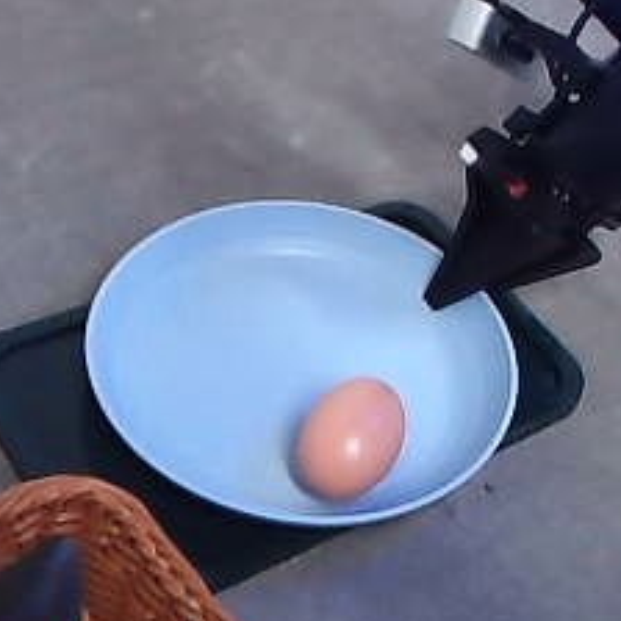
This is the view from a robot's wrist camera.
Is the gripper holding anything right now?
It doesn't appear to be holding anything, though the tip of its black finger is over the right side of the blue plate and may be touching it.
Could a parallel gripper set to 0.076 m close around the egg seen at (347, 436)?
yes
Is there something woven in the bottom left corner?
Yes, there is.
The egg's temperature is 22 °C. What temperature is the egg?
The egg is at 22 °C.
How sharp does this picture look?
The picture is a bit soft and low in resolution, though the main objects are still clear.
